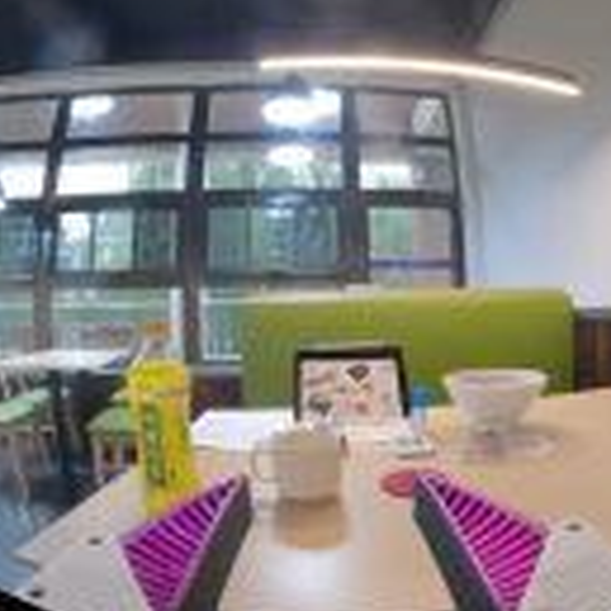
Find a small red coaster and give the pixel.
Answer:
[409, 476]

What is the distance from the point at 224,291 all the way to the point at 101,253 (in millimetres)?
1146

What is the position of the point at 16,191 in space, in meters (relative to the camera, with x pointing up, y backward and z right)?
(1.054, -2.973, -2.671)

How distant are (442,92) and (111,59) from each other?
123.69 inches

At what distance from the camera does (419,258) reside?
355.7 cm

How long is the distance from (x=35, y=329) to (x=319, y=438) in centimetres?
345.4

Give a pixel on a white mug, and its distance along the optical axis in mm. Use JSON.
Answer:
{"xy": [305, 461], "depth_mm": 444}

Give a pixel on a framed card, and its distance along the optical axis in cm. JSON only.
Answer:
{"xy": [352, 390], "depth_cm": 89.6}

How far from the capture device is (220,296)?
3.43m

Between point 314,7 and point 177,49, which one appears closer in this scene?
point 314,7

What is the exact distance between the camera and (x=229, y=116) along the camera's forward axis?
3.42 metres

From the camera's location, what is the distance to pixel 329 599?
26.1cm

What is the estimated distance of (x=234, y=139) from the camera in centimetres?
340.5

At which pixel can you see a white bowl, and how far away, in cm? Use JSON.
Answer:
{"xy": [499, 400], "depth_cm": 63.0}

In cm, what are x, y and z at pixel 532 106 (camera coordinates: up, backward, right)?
(127.6, -209.1, 139.6)

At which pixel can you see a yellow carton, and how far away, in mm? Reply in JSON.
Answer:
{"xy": [163, 428], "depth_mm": 397}

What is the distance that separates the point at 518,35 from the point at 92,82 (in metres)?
3.50

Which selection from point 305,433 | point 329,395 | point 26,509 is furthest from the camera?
point 26,509

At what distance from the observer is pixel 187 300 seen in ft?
11.04

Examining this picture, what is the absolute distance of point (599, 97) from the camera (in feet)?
4.64

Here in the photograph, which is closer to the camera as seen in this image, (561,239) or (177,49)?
(561,239)

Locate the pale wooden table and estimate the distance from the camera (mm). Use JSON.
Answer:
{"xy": [329, 575], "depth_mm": 297}

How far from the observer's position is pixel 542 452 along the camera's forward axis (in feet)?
1.77
